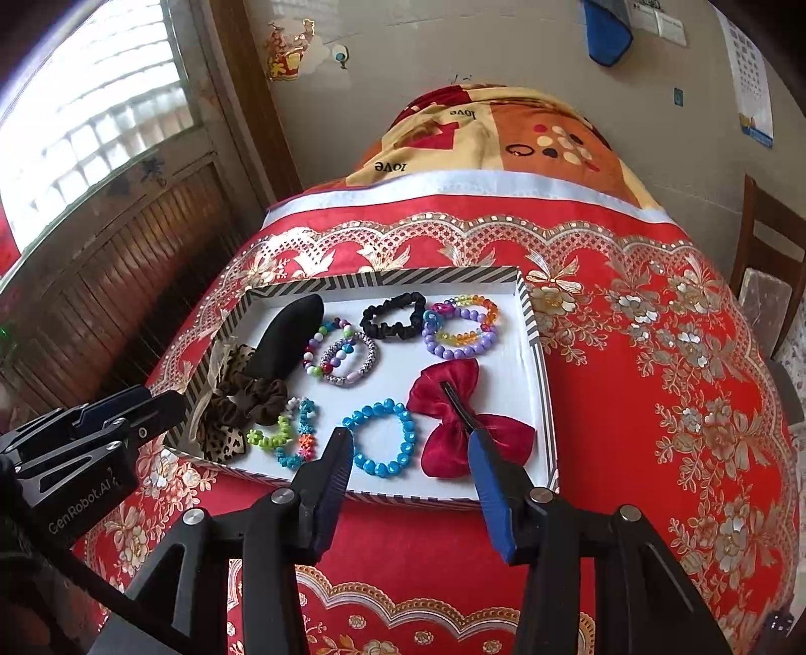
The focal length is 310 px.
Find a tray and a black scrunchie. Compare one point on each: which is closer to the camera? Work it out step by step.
Tray: pixel (513, 385), depth ≈ 24.3 cm
Black scrunchie: pixel (384, 330), depth ≈ 28.9 cm
Comparison: 24.3 < 28.9
Answer: tray
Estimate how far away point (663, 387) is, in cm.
21.0
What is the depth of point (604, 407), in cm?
21.5
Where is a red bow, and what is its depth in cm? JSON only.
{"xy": [443, 458], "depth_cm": 19.7}
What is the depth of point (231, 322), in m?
0.327
